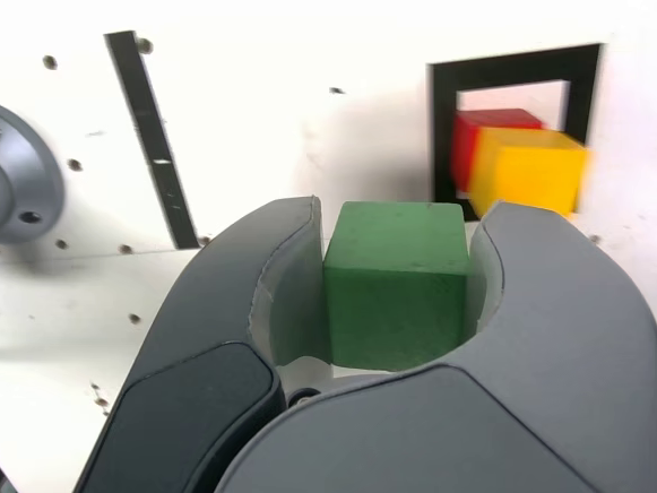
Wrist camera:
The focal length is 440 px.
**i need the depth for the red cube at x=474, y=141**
The depth is 24.2 cm.

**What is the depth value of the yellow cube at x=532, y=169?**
Approximately 20.4 cm.

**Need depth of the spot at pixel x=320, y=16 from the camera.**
That's 25.0 cm.

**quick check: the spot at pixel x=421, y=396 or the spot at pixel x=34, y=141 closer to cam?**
The spot at pixel x=421, y=396 is closest.

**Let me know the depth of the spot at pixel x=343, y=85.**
About 26.8 cm from the camera.

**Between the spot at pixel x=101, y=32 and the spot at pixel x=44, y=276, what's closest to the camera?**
The spot at pixel x=101, y=32 is closest.

